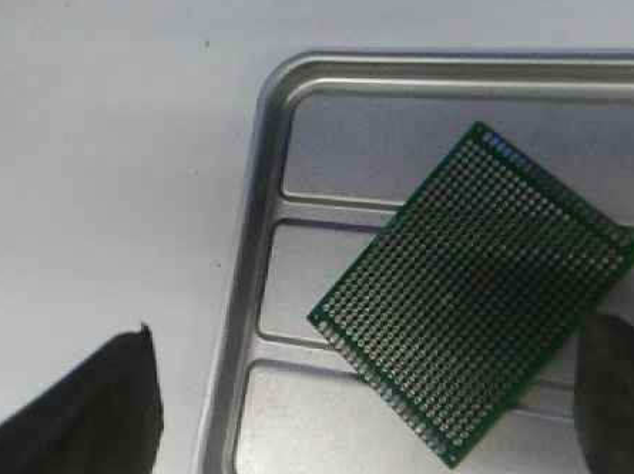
**Question:** Grasp planning: width of the green perforated circuit board seen at (479, 286), in m?
**Answer:** About 0.08 meters.

**Question:** Calculate the distance from the silver-grey metal tray seen at (245, 330) to the green perforated circuit board seen at (479, 286). I need it in m.
**Answer:** About 0.07 meters.

**Question:** What's the camera depth reading for the green perforated circuit board seen at (479, 286), in m?
**Answer:** About 0.20 meters.

